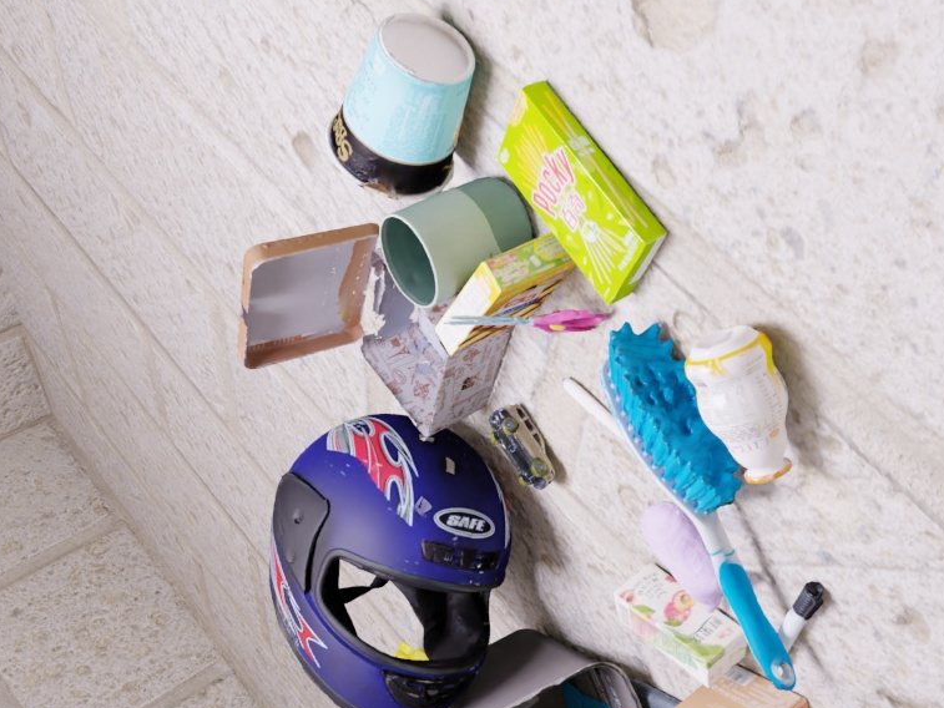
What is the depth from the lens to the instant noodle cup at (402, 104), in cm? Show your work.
Edges: (442, 20), (373, 189)
Physical size across the line of sight ≈ 14.9 cm
Size in the image = sqrt((442 - 373)^2 + (189 - 20)^2) = 183 px
Focal length ≈ 1140 px
Depth = focal length * physical size / size in the image = 1140 * 14.9 / 183 = 92.8 cm
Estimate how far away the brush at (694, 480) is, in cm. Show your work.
Edges: (610, 333), (794, 680)
Physical size across the line of sight ≈ 31.1 cm
Size in the image = sqrt((794 - 610)^2 + (680 - 333)^2) = 393 px
Depth = focal length * physical size / size in the image = 1140 * 31.1 / 393 = 90.2 cm
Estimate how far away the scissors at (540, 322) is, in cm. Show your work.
Edges: (442, 320), (604, 320)
Physical size across the line of sight ≈ 13.2 cm
Size in the image = 604 - 442 = 162 px
Depth = focal length * physical size / size in the image = 1140 * 13.2 / 162 = 92.9 cm
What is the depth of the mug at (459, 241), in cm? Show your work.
Edges: (388, 271), (528, 206)
Physical size across the line of sight ≈ 13.1 cm
Size in the image = sqrt((528 - 388)^2 + (271 - 206)^2) = 154 px
Depth = focal length * physical size / size in the image = 1140 * 13.1 / 154 = 97.0 cm
